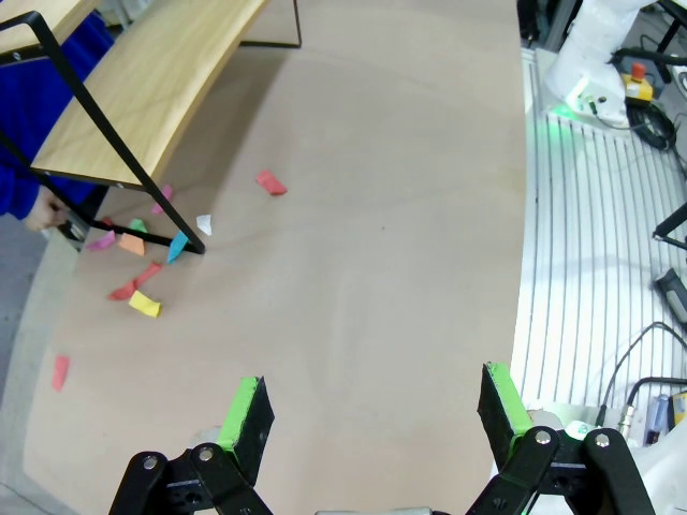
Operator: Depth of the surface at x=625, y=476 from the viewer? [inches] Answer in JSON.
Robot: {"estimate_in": 2.7}
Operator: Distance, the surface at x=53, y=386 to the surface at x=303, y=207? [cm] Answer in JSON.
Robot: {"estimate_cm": 43.1}
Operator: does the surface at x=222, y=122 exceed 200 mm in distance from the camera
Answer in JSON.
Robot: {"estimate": true}
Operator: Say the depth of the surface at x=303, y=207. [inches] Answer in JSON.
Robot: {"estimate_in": 19.4}
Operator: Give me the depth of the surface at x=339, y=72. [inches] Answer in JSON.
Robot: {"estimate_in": 23.0}
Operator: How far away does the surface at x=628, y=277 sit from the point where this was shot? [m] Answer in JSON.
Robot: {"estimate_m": 0.598}
